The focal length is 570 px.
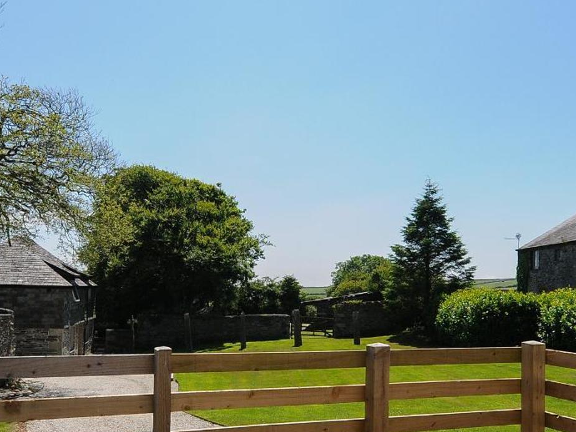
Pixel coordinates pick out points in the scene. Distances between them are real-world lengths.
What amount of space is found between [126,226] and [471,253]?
17845 millimetres

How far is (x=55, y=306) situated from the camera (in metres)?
16.6

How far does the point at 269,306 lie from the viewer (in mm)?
26923

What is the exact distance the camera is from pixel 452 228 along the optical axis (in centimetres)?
2708

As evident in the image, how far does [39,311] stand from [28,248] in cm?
363

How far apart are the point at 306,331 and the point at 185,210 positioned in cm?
863

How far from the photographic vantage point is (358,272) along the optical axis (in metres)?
37.1

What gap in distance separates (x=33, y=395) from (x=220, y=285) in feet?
39.4

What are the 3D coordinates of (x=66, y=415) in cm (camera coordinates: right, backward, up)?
(-121, -300, -110)

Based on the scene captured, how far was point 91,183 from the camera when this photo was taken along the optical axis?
1352 cm

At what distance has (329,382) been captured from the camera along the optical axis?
12.5 m

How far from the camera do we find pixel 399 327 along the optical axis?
26.8m

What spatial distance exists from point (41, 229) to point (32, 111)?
2655 mm

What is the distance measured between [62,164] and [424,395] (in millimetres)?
11143

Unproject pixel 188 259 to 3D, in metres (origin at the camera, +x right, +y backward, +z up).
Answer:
(-4.12, -23.14, -1.85)

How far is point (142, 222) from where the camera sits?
23.3 meters

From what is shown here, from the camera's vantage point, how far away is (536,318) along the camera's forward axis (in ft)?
59.9

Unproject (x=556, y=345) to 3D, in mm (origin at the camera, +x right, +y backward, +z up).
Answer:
(7705, -16820, -3814)
